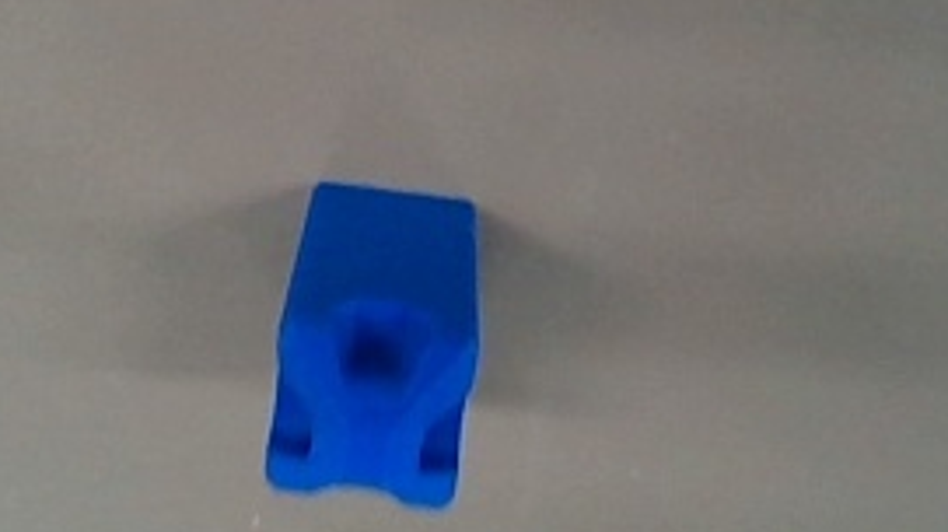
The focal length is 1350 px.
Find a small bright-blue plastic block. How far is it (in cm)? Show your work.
Position in the image: (379, 309)
Edges: (282, 333), (477, 357)
Size in pixels = √((477 - 282)² + (357 - 333)²) = 196 px
Real size ≈ 4.4 cm
Depth = focal length × real size / size in pixels = 1350 × 4.4 / 196 = 30.3 cm
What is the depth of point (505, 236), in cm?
38.1
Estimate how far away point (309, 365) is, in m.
0.303
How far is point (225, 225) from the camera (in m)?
0.380
